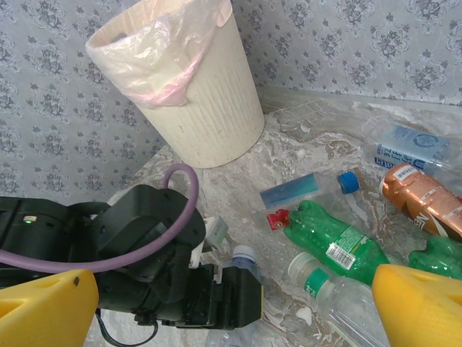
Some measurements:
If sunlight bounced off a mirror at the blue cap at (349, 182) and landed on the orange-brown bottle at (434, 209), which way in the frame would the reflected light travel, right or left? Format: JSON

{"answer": "right"}

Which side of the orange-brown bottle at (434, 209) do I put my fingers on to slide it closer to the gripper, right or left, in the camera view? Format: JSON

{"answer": "right"}

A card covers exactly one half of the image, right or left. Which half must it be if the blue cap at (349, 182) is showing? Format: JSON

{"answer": "left"}

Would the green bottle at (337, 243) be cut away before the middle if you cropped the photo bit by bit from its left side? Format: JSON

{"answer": "no"}

